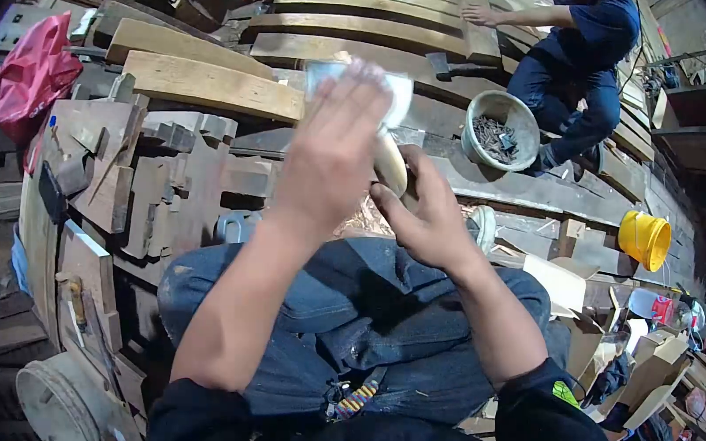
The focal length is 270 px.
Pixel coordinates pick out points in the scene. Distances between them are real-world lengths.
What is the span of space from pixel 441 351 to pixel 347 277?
0.617ft

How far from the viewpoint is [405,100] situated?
216 mm

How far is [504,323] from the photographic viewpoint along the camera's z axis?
0.797 ft

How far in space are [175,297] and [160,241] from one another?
33.7 cm

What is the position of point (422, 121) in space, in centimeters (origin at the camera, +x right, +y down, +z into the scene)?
(26.1, -38.2, 96.8)

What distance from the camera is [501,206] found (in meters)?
0.938

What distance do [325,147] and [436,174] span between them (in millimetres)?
104

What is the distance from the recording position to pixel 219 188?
2.489ft

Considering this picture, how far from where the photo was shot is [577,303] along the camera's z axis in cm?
48.3

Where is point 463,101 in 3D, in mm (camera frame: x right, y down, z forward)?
(411, -456, 892)

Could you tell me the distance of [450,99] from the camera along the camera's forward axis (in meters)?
0.888

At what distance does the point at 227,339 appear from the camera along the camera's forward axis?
0.219 metres

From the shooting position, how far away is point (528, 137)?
781mm

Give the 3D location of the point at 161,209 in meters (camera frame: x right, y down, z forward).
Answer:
(-0.414, -0.030, 0.481)

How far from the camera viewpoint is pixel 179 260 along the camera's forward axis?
293mm
